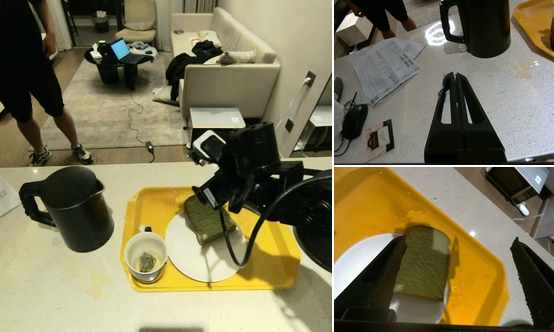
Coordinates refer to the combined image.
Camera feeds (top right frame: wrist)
[request] The kettle located at (486, 27) from the mouse located at (354, 121), distance in millimeters?
[reply] 464
[request] The tea sachet located at (377, 139) from the spot at pixel (402, 117), distance in millimeters?
[reply] 91
[request] The spot at pixel (408, 74) from the spot at pixel (381, 63), distance in millimeters?
[reply] 167
[request] The spot at pixel (378, 31) from the spot at pixel (503, 44), distance in millimeters?
[reply] 2652
[request] The spot at pixel (351, 25) from the spot at pixel (342, 47), distance in millimeters?
[reply] 385
[request] the mouse located at (354, 121) further than 250 millimetres from cam
Reply YES or NO.
[reply] YES.
[request] Please report the distance between the lens and the spot at pixel (402, 117). Measure in millimeters.
[reply] 428
[request] Give me the range from the camera to the tea sachet located at (377, 139). Measure in millimeters.
[reply] 412
